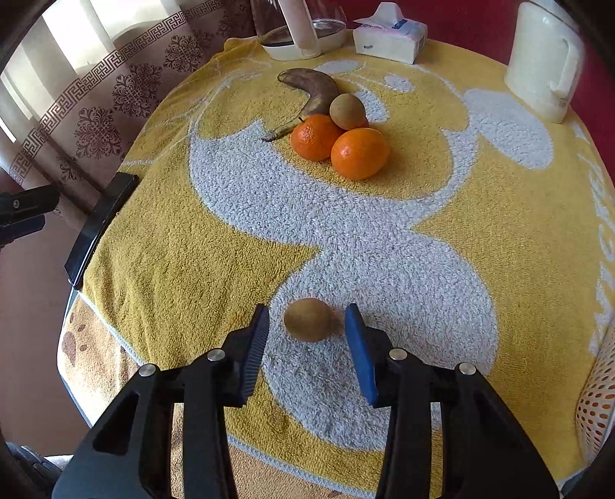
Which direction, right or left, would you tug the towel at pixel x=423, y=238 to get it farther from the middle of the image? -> right
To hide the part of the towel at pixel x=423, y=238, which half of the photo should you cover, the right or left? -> right
